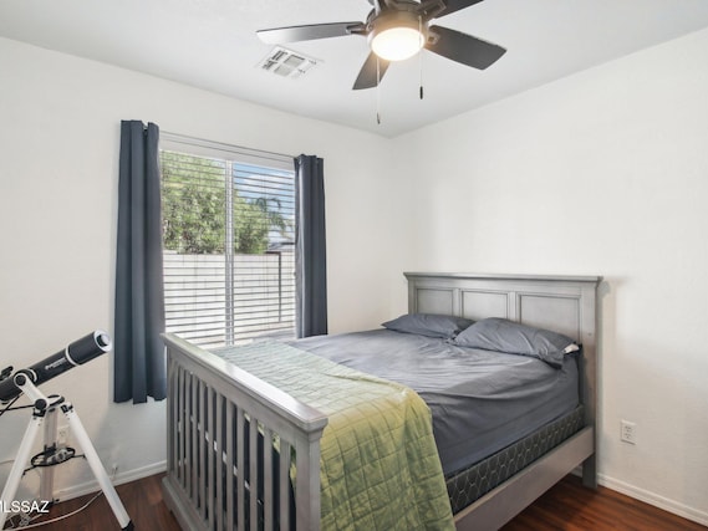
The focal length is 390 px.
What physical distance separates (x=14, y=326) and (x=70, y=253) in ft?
1.59

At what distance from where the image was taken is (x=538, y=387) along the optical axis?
212cm

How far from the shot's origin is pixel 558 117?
8.98ft

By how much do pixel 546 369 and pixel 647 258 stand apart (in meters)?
0.89

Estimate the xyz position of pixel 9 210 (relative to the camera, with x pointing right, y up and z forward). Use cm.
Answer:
(-191, 30, 208)

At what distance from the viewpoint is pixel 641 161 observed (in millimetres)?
2372

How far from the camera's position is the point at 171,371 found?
215cm

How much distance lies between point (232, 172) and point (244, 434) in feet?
6.98

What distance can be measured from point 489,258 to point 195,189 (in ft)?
7.55

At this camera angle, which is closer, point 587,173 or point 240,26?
point 240,26

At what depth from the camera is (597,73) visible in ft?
8.33

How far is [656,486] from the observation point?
90.8 inches

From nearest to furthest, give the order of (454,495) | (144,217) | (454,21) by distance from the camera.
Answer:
(454,495)
(454,21)
(144,217)

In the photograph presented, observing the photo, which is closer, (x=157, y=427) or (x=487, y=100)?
(x=157, y=427)

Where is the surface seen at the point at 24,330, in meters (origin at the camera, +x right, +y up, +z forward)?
(-1.85, -0.36, 2.11)

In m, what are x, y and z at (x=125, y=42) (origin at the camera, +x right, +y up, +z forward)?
(-1.30, 1.27, 2.16)

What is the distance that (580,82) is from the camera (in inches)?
103

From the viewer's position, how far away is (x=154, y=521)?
2025mm

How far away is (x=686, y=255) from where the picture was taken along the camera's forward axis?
7.27ft

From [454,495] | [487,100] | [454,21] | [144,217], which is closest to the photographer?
[454,495]

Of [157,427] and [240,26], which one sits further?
[157,427]

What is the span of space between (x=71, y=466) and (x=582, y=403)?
3128 mm

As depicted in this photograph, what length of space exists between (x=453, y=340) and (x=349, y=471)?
1.75 metres
